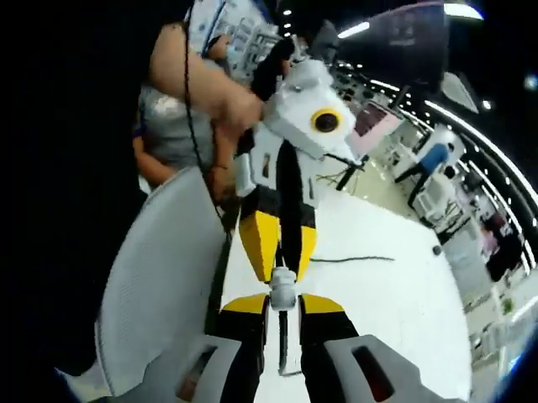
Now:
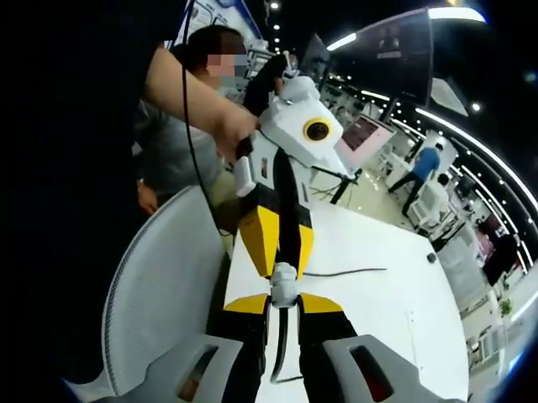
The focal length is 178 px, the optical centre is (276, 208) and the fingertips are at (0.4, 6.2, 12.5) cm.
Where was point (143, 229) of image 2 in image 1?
[140, 216]
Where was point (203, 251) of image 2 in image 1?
[202, 236]
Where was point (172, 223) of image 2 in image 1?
[170, 208]
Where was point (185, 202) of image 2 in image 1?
[183, 184]
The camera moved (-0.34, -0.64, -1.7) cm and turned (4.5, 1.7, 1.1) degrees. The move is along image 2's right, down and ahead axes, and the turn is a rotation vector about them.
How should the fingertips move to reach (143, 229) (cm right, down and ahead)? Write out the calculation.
Same point in image 1: (140, 216)
Lens distortion: too large to triangulate
Depth by eye ≈ 19.8 cm
Right of the camera ≈ -18.8 cm
Down from the camera ≈ 3.0 cm
Offset = (right, down, depth) - fingertips = (-18.8, 3.0, 19.8) - (0.4, 6.2, 12.5) = (-19.2, -3.2, 7.3) cm
Is that point where the fingertips would close? no
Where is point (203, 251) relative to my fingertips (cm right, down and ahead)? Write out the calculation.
Same point in image 1: (202, 236)
Lens distortion: small
With the camera's turn undone = (202, 236) rotated by (-4.5, -1.7, -1.1) degrees = (195, 253)
Disparity in x = 195 - 203 = -8 px, too small to triangulate
Depth by eye ≈ 33.1 cm
Right of the camera ≈ -14.7 cm
Down from the camera ≈ 8.7 cm
Offset = (right, down, depth) - fingertips = (-14.7, 8.7, 33.1) - (0.4, 6.2, 12.5) = (-15.1, 2.5, 20.6) cm
Is that point where the fingertips would close? no
